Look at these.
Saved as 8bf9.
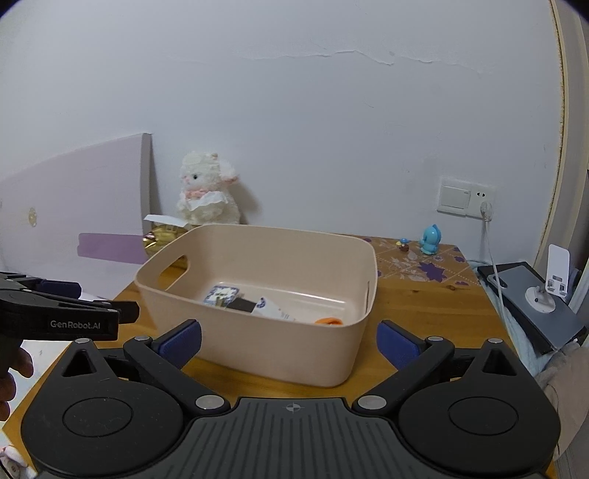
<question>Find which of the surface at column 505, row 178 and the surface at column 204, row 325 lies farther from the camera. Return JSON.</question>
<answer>{"estimate": "surface at column 505, row 178"}</answer>
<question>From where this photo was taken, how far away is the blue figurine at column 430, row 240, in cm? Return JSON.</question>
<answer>{"estimate_cm": 59.4}</answer>
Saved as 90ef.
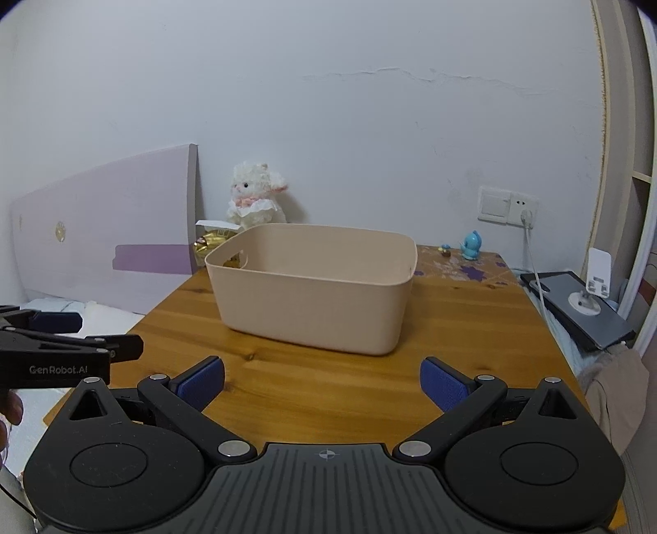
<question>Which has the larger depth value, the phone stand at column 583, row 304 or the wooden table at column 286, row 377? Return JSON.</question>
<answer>{"estimate": "phone stand"}</answer>
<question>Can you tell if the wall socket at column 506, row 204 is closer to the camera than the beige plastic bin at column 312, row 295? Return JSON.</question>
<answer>{"estimate": false}</answer>
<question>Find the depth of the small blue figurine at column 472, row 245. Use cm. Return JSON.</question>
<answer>{"estimate_cm": 69.1}</answer>
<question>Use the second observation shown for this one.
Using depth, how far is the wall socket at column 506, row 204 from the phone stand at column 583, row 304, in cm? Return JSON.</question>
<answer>{"estimate_cm": 33.2}</answer>
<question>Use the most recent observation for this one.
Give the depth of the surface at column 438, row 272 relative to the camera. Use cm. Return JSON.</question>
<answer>{"estimate_cm": 64.9}</answer>
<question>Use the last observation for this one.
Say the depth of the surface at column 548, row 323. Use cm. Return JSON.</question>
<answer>{"estimate_cm": 55.6}</answer>
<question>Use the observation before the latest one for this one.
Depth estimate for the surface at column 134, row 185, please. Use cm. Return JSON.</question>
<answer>{"estimate_cm": 67.2}</answer>
